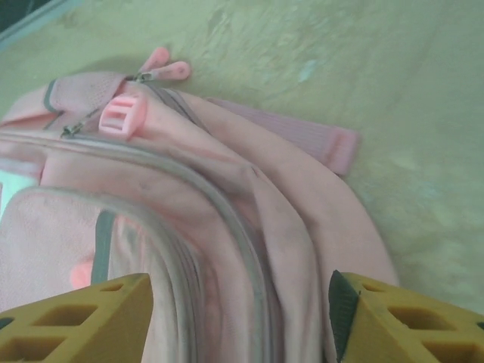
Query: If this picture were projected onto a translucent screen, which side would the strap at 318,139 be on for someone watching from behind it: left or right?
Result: left
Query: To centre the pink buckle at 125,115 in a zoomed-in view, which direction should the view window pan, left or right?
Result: left
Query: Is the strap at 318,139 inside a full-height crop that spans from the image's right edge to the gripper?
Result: yes
